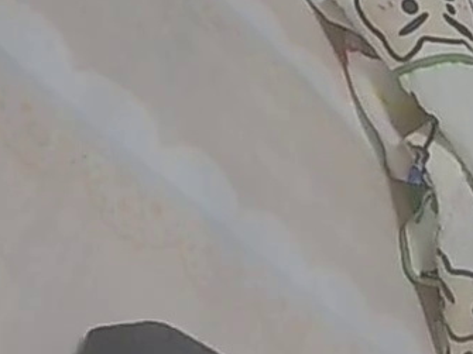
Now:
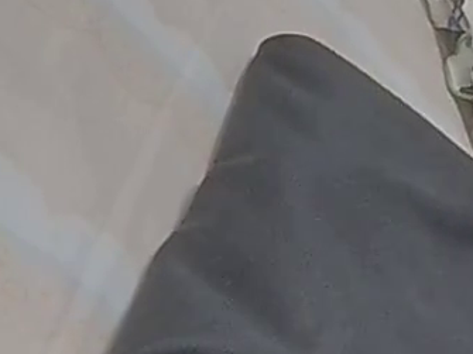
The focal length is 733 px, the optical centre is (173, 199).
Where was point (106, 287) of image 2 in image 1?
out of view
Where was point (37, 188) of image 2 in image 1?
out of view
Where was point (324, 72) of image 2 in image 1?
out of view
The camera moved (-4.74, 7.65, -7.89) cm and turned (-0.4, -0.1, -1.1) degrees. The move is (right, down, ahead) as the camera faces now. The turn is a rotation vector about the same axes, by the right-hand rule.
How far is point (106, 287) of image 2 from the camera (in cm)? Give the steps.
Same point in image 1: out of view, so can't triangulate
Depth by eye ≈ 16.6 cm
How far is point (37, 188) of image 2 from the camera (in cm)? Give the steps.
Same point in image 1: out of view, so can't triangulate
Depth by eye ≈ 16.3 cm
